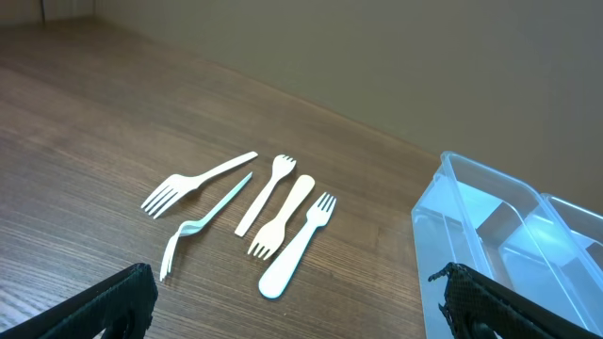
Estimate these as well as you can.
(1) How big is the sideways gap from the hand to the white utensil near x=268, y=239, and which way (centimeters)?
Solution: left: 3.3 centimeters
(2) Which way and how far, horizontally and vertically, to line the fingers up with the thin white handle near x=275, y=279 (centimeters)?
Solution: left: 2.4 centimeters, then down: 13.9 centimeters
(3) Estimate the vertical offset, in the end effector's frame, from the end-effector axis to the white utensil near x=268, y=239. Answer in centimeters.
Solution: down: 12.7 centimeters
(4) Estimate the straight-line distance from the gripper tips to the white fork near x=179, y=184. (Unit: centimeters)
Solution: ~25.4 centimeters
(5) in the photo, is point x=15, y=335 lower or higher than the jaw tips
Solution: lower
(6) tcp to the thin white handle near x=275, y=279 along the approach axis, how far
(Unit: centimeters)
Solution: ~13.5 centimeters
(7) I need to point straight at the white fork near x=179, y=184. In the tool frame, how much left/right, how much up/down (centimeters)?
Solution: left: 12.6 centimeters, then down: 7.9 centimeters
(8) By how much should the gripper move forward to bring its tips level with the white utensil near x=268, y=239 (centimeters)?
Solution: ~17.6 centimeters
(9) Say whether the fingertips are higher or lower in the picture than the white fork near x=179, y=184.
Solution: lower
